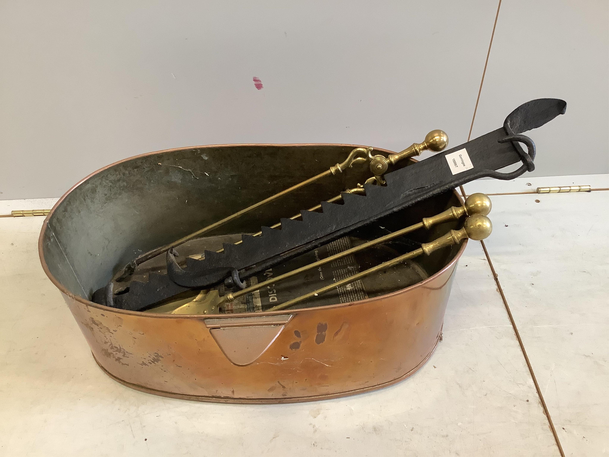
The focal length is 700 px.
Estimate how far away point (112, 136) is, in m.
1.257
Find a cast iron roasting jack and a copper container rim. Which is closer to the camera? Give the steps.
Cast iron roasting jack: pixel (334, 216), depth ~ 100.9 cm
Copper container rim: pixel (223, 316), depth ~ 82.5 cm
Compare the depths: 82.5 < 100.9
Closer to the camera: copper container rim
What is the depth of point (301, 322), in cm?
84.0
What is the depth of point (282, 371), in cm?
90.5
